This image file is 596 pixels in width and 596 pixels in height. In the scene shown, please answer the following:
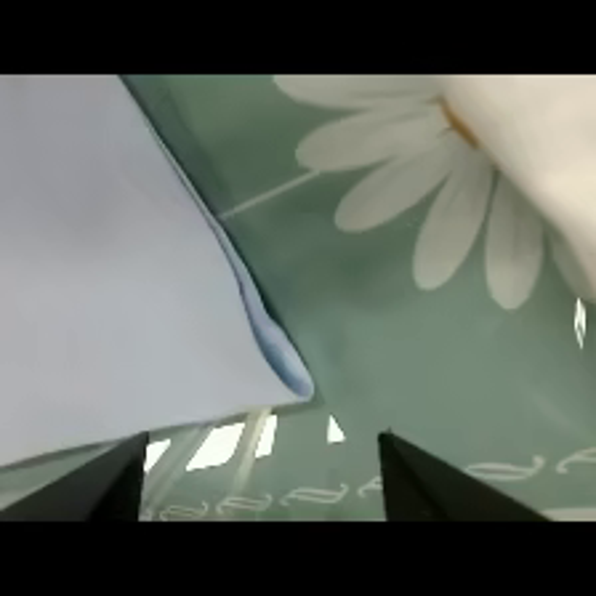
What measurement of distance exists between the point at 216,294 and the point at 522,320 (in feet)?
0.33

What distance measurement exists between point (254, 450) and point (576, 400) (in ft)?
0.40

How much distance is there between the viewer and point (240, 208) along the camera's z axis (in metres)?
0.20

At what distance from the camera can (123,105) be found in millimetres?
195

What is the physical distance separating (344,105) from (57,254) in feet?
0.41

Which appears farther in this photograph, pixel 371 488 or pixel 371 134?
pixel 371 488

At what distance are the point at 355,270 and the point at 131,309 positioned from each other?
0.09 metres

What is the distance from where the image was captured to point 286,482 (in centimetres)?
25.9

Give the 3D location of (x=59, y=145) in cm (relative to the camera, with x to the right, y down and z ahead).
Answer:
(-6.9, -6.4, 21.0)

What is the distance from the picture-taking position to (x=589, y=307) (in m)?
0.18

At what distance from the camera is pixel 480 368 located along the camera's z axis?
0.20 m

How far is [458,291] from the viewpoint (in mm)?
188

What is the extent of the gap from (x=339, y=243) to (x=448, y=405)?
6.9cm

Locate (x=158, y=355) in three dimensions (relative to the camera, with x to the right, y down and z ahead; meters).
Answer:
(-0.041, 0.010, 0.246)

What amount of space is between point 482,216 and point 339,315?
0.185 feet

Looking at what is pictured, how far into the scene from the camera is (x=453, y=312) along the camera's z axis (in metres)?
0.19

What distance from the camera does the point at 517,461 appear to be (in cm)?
21.2

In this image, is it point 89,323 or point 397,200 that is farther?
point 89,323

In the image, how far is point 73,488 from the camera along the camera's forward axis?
14.8 centimetres

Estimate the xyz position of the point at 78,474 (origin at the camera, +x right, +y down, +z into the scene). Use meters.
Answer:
(-0.046, 0.037, 0.157)
